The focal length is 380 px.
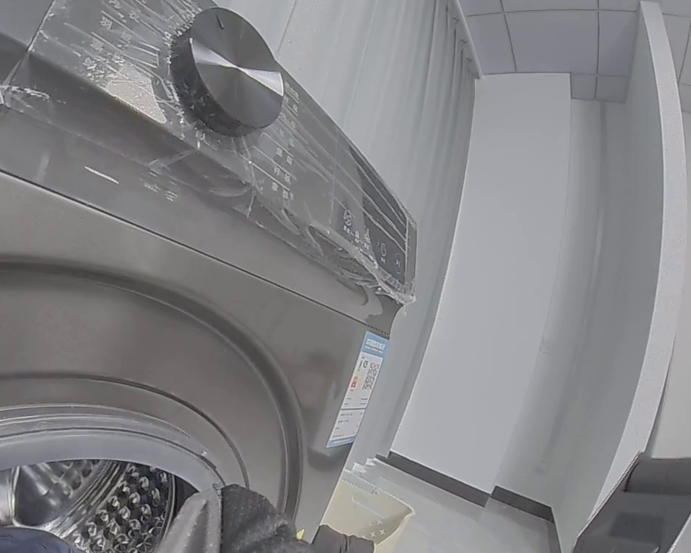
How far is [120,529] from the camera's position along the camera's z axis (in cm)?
38.8

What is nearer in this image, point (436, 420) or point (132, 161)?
point (132, 161)

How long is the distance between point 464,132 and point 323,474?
2697 mm

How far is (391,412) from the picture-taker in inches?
91.49

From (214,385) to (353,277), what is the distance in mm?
133

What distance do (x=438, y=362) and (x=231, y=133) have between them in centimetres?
242.1

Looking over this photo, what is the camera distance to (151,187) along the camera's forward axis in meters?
0.137

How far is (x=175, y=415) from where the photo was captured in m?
0.185

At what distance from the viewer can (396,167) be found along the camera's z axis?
167.7 centimetres

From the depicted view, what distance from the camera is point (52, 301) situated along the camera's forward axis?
4.67 inches

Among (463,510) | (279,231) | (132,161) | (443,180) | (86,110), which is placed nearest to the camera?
(86,110)

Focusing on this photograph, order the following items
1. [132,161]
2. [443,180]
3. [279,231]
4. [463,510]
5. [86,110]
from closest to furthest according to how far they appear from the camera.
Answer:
[86,110]
[132,161]
[279,231]
[463,510]
[443,180]

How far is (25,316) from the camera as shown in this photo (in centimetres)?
10.9

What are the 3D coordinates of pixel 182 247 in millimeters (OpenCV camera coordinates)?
(-71, -14, 157)

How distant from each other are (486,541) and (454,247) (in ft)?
5.605

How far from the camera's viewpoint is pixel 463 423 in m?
2.275

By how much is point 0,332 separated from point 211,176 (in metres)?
0.112

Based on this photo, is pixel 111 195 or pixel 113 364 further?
pixel 113 364

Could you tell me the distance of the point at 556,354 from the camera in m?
2.323

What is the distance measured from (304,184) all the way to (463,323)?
93.38 inches

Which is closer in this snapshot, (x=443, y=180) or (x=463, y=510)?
(x=463, y=510)

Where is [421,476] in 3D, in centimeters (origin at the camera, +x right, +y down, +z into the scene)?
(53.2, 121.5, 225.9)

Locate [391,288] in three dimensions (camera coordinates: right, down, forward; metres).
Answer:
(0.040, 0.011, 0.341)
